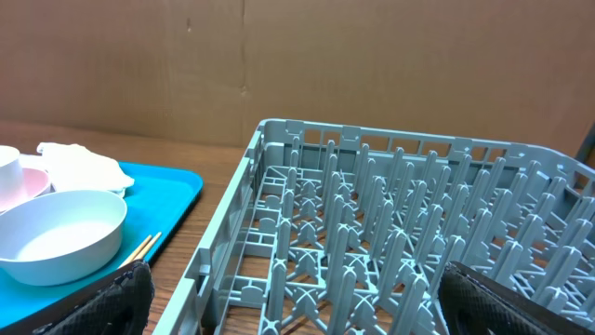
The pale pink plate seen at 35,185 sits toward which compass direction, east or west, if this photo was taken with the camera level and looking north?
West
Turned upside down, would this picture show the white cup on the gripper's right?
Yes
